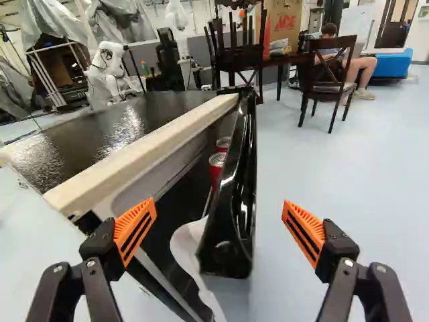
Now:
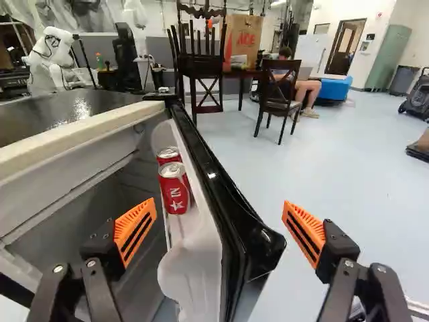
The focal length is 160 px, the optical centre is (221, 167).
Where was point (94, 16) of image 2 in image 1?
[136, 26]
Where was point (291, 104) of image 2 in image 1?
[345, 86]
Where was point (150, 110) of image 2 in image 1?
[229, 103]
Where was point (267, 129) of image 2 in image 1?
[312, 117]
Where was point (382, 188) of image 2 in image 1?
out of view
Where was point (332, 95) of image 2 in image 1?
[389, 72]
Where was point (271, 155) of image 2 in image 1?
[318, 145]
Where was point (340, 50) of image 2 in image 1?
[392, 20]
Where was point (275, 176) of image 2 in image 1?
[329, 168]
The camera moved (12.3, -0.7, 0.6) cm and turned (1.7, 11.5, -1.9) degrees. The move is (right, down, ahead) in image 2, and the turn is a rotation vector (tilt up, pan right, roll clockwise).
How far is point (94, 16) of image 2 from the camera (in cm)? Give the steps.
In image 1: (136, 26)
Lens distortion: too large to triangulate
Depth by eye ≈ 271.7 cm
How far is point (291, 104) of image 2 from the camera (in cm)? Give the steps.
In image 1: (345, 86)
Lens distortion: small
Corrected for the turn = (345, 86) rotated by (-1.7, -11.5, 1.9) degrees = (301, 104)
Shift in x = 301 − 291 = 10 px
Pixels from centre = 301 − 221 = 80 px
Depth = (focal length × move right − pixels from centre × move ahead) / shift = (160 × 12.3 − 80 × 0.6) / 10 = (1968 − 48) / 10 = 1920 / 10 = 192.0 cm
